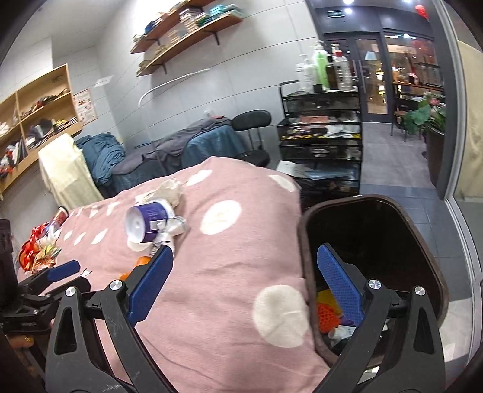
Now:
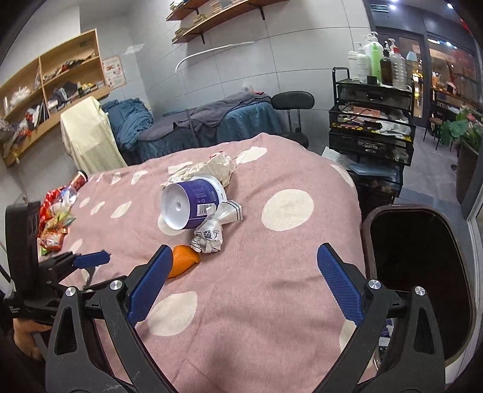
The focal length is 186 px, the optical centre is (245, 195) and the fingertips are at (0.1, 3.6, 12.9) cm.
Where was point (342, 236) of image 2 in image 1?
[263, 232]
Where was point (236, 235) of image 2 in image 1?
[184, 242]
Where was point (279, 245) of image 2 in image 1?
[211, 245]
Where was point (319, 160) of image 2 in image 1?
[257, 173]
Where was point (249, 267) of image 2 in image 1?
[188, 264]
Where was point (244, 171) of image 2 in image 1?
[191, 192]
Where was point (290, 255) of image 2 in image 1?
[217, 251]
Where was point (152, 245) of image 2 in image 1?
[123, 260]
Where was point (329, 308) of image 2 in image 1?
[242, 287]
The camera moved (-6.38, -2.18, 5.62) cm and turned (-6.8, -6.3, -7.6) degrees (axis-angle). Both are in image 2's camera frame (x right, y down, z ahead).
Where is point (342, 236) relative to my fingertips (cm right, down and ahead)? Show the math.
Same point in image 1: (263, 232)
Lens distortion: too large to triangulate
Depth ~ 18.9 cm
Right of the camera ~ 11.2 cm
Down from the camera ~ 4.7 cm
From the fingertips = (right, down, depth) - fingertips = (11.2, 4.7, 18.9) - (0.1, 3.6, 12.9) = (11.1, 1.1, 6.0) cm
If I closed now, would that point be between the fingertips? no
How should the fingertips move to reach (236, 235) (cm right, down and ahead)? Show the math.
Same point in image 1: (184, 242)
Lens distortion: too large to triangulate
Depth ~ 24.8 cm
Right of the camera = (x - centre x) * depth / focal length = (236 - 245) * 24.8 / 186 = -1.2 cm
Down from the camera = (y - centre y) * depth / focal length = (235 - 195) * 24.8 / 186 = 5.3 cm
From the fingertips = (right, down, depth) - fingertips = (-1.2, 5.3, 24.8) - (0.1, 3.6, 12.9) = (-1.3, 1.7, 11.9) cm
If I closed now, would that point be between the fingertips? no
